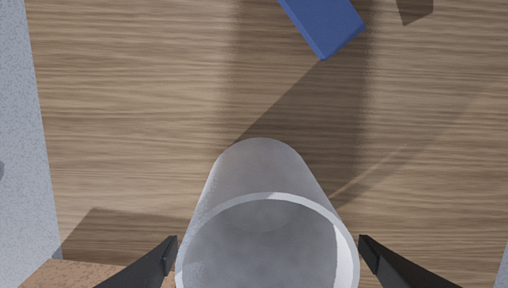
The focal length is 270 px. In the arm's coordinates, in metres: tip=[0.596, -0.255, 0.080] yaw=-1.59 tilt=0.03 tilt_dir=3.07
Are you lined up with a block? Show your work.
Block: pixel (324, 23)
Going straight down, the gripper lands at: (262, 188)
Error right in the image: about 0.037 m
Error up in the image: about 0.116 m
Image right, in the arm's axes = (cos(yaw), sin(yaw)) = (cos(-1.59), sin(-1.59)) = (-0.019, -1.000)
Image up, in the arm's axes = (-sin(yaw), cos(yaw)) = (1.000, -0.019)
Move = error right * image right + error up * image up = 0.037 * (-0.019, -1.000) + 0.116 * (1.000, -0.019) = (0.115, -0.039) m
Target = tip + move = (0.596, -0.255) + (0.115, -0.039) = (0.711, -0.294) m
Distance to move = sqrt(0.115^2 + (-0.039)^2) = 0.121 m
Lined up (within 0.02 m)? 0.121 >= 0.02, so no
